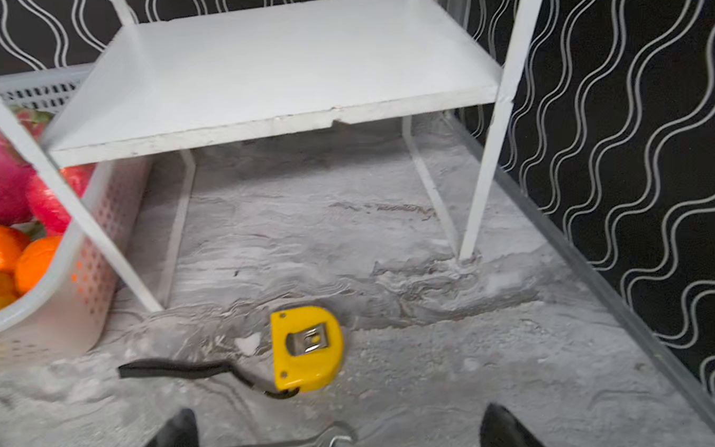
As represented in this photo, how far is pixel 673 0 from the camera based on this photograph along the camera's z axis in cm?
25.6

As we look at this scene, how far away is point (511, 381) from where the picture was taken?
267 millimetres

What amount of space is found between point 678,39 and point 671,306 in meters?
0.196

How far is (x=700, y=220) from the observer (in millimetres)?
273

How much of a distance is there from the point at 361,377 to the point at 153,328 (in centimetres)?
18.5

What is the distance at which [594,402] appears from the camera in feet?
0.841

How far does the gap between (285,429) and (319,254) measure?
5.86 inches

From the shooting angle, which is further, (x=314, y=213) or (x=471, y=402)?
(x=314, y=213)

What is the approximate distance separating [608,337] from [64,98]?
2.024 ft

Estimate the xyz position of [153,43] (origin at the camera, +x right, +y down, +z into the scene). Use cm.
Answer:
(-17.5, -14.4, 29.5)

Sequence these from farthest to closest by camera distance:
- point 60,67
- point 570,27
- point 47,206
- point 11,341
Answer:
1. point 60,67
2. point 570,27
3. point 47,206
4. point 11,341

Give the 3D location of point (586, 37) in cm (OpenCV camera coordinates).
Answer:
(20.4, -15.6, 32.8)

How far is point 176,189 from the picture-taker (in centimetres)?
42.2

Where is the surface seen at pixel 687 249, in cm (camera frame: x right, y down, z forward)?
(25.4, 1.9, 28.6)

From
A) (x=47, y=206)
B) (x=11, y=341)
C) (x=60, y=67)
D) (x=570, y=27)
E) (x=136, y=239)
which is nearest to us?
(x=11, y=341)

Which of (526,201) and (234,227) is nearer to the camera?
(234,227)

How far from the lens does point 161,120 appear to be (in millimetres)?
211

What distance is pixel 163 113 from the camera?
0.216 metres

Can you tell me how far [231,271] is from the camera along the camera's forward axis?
1.114 ft

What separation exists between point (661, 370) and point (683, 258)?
85 millimetres

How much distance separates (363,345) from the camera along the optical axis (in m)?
0.287

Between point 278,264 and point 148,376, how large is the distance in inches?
5.35

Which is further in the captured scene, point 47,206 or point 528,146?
point 528,146
